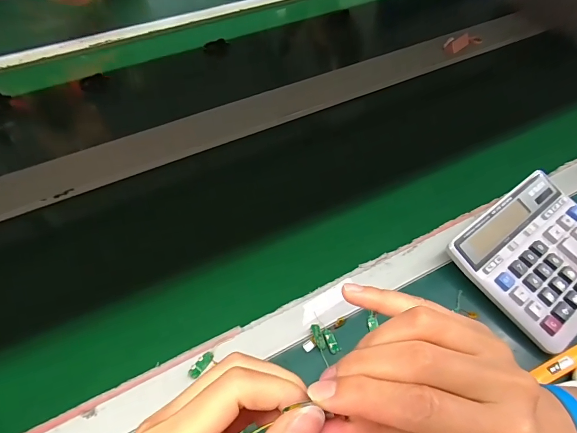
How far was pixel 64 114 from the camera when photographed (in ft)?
3.279

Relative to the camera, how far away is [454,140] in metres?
1.023

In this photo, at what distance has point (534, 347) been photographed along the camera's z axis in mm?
367

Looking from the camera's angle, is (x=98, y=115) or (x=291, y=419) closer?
(x=291, y=419)

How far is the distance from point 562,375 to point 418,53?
0.609 m

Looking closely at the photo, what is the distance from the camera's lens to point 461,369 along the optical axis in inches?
5.89

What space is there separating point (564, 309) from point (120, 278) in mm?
958

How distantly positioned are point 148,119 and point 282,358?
91.7 centimetres

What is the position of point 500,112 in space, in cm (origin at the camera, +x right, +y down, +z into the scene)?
(52.7, -25.9, 85.0)

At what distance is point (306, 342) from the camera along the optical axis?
392 millimetres

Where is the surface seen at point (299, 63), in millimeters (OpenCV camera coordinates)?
(43, -532, 1260)

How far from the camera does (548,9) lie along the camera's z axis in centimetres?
71.9

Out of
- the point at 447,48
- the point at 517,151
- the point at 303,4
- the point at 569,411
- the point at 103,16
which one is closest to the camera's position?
the point at 569,411

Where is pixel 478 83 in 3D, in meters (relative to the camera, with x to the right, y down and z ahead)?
(0.500, -0.349, 0.902)

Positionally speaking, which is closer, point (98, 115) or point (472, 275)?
point (472, 275)

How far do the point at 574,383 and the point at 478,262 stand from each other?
14.5 centimetres

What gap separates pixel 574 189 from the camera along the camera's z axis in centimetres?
48.6

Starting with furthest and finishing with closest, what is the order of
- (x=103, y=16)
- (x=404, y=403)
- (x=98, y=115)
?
(x=98, y=115)
(x=103, y=16)
(x=404, y=403)

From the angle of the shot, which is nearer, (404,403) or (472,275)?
(404,403)

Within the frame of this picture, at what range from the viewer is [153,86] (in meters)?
1.006

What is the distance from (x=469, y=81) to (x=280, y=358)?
0.896 meters

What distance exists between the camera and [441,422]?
138mm

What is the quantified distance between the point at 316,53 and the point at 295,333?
1.101 meters
